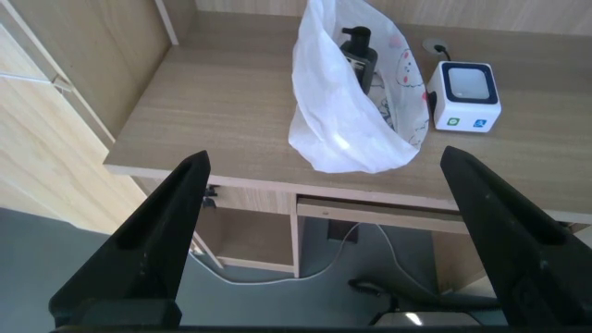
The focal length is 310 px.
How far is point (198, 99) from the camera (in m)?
0.550
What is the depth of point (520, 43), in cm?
64.1
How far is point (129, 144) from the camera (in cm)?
49.3
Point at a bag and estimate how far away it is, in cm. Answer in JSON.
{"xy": [350, 137], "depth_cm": 42.1}
